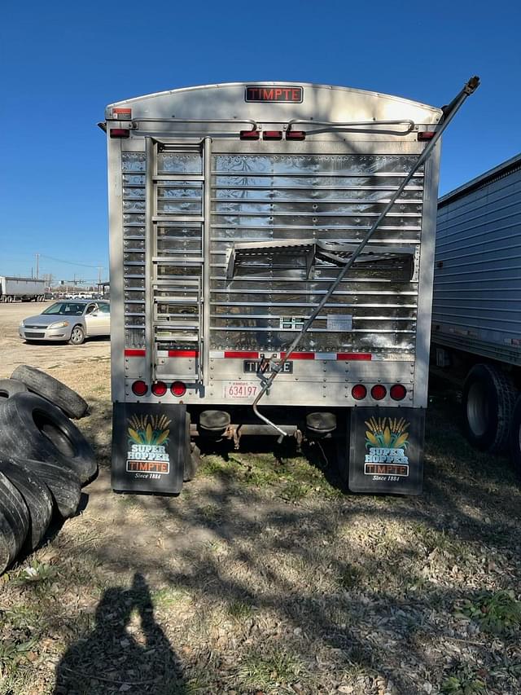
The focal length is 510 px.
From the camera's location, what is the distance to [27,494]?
3447 millimetres

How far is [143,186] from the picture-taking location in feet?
12.9

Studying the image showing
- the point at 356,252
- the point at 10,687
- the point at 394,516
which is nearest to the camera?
the point at 10,687

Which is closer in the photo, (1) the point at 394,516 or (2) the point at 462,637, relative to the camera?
(2) the point at 462,637

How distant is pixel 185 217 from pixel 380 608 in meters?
3.06

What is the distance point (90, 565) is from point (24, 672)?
99 cm

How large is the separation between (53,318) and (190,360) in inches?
546

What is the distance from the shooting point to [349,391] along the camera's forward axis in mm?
4168

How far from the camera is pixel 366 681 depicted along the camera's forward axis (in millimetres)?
2500

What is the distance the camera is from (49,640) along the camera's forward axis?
8.96 ft

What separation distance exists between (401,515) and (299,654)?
1919 mm

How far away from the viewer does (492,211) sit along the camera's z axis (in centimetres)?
622

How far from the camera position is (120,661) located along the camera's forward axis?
103 inches

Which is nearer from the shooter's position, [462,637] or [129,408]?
[462,637]

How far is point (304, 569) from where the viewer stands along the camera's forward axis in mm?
3469

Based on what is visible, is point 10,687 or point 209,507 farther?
point 209,507

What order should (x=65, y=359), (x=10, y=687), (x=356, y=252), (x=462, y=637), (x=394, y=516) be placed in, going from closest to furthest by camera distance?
1. (x=10, y=687)
2. (x=462, y=637)
3. (x=356, y=252)
4. (x=394, y=516)
5. (x=65, y=359)

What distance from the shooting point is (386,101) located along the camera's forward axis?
391 centimetres

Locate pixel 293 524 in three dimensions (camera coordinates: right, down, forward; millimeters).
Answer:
(268, 1435, 4113)

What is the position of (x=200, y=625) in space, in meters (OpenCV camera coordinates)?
(-0.34, 1.58, 2.89)

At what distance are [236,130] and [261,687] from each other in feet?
12.0

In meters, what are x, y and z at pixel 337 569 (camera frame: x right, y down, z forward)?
(0.53, 1.53, 3.49)

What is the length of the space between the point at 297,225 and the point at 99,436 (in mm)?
3922
